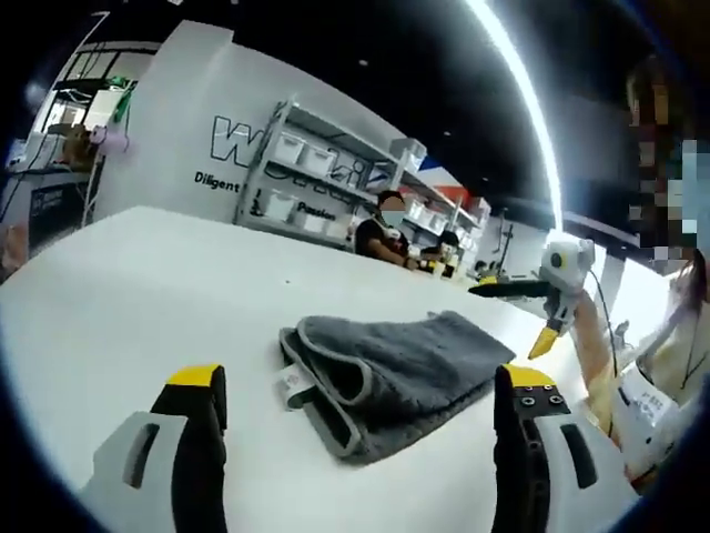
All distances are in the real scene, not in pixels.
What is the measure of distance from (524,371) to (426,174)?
4.46 meters

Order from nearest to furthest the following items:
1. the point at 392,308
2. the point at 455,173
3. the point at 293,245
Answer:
1. the point at 392,308
2. the point at 293,245
3. the point at 455,173

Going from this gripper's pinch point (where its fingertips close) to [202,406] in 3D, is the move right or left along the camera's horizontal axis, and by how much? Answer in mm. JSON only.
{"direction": "left", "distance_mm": 54}

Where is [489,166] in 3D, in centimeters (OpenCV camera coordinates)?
(235.8, -180.7, 351.1)

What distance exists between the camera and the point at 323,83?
2.31 metres

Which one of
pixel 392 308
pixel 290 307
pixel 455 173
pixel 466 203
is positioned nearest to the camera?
pixel 290 307

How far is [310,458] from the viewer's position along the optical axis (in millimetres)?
112

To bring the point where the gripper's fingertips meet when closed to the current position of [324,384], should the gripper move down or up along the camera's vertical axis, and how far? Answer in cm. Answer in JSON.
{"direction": "down", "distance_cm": 4.3}

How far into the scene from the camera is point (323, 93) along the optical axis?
236.7cm

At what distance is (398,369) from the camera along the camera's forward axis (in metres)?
0.21

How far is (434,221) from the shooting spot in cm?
351.6

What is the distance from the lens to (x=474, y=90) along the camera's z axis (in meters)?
1.88

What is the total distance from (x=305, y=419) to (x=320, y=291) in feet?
1.07

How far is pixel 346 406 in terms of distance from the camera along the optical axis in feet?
0.50

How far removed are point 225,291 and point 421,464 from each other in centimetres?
31.7

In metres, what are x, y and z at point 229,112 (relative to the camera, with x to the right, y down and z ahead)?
(-1.385, -1.628, 1.824)

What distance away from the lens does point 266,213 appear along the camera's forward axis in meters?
2.11

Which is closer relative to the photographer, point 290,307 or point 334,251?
point 290,307

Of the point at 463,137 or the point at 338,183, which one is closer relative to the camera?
the point at 338,183

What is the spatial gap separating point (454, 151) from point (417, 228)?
1540 millimetres

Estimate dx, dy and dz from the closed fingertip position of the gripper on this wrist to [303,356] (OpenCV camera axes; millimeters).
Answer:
(-48, 32, 74)

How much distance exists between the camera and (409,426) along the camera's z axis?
6.26 inches

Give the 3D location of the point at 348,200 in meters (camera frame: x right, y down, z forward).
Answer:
(-0.144, -0.898, 3.143)

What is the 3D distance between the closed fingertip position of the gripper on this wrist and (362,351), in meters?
0.10

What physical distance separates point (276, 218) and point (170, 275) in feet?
6.78

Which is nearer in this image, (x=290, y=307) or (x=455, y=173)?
(x=290, y=307)

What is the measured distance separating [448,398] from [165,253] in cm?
48.2
